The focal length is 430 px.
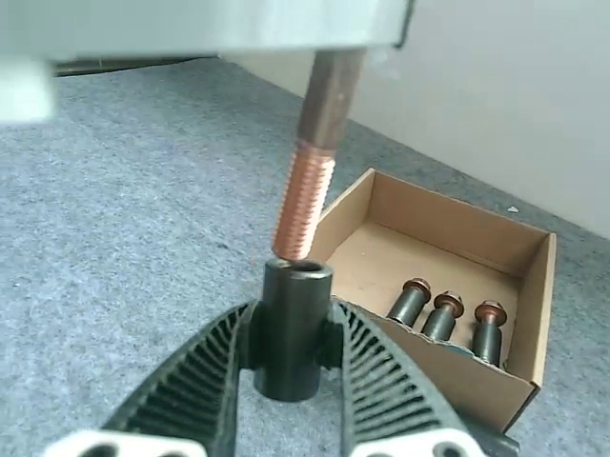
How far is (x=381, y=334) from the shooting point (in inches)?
4.16

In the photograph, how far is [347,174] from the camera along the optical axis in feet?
1.523

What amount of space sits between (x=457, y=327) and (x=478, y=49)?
29.9cm

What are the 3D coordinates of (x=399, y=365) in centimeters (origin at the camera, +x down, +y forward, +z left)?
(3.0, 9.5, -1.9)

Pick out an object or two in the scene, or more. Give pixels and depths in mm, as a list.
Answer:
- black sleeve [290, 352]: 111 mm

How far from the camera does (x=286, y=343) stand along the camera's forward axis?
110 mm

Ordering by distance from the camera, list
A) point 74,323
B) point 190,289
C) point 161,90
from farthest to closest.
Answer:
point 161,90
point 190,289
point 74,323

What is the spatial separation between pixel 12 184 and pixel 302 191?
1.233 feet

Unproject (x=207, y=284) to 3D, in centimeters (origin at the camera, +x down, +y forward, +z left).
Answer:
(3.9, 30.5, 7.7)

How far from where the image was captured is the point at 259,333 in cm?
11.4

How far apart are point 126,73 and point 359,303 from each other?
53.2 centimetres

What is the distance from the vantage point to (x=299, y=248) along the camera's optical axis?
0.109 meters

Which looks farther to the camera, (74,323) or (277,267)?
(74,323)

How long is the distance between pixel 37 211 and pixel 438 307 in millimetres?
322

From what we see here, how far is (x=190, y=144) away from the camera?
1.567ft

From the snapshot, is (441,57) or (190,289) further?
(441,57)

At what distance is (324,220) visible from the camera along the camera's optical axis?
30.0 centimetres

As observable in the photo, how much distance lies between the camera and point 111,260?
1.027 feet
